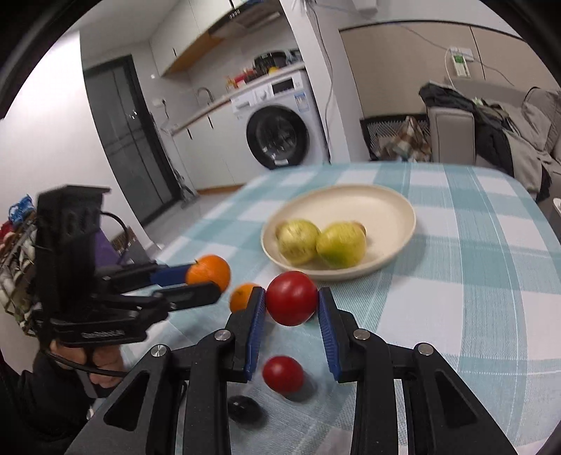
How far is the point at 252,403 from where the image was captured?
0.12 metres

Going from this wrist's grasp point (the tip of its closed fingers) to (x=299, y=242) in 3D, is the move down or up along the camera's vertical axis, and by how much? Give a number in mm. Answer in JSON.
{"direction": "up", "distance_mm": 36}

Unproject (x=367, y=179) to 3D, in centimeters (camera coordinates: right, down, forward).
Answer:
(15.2, -12.3, 39.3)

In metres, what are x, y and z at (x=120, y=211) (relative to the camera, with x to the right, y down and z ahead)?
(-1.310, -0.230, 1.260)

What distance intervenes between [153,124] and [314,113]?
6.284ft

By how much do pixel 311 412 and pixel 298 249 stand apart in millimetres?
154

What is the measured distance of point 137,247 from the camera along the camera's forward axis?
1.34 m

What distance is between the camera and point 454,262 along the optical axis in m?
0.18

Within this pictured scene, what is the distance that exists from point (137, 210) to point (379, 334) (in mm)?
2544

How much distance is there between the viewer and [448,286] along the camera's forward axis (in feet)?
0.53

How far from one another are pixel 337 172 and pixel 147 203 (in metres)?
2.33

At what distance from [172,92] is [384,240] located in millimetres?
2852

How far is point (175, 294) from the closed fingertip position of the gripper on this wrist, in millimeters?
88

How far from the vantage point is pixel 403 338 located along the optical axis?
14.2 cm

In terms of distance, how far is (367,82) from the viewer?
48.18 inches

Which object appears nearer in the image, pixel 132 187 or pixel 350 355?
pixel 350 355

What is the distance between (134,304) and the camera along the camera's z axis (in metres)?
0.12

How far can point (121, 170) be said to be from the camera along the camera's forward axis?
66.07 inches

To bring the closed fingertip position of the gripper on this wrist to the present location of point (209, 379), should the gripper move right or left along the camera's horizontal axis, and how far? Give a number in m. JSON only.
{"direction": "left", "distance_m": 0.026}

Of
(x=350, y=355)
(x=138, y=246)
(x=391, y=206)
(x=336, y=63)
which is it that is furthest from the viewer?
(x=138, y=246)

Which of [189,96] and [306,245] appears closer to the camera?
[306,245]

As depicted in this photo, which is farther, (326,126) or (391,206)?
(326,126)

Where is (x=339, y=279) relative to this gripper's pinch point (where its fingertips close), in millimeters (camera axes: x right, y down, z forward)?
(49, 3, 87)

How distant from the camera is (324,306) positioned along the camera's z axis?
0.10 m

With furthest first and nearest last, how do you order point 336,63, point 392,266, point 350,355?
point 336,63 > point 392,266 > point 350,355

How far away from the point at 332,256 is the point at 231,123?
1668 mm

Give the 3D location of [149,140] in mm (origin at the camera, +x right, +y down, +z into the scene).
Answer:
(-1594, -1152, 1847)
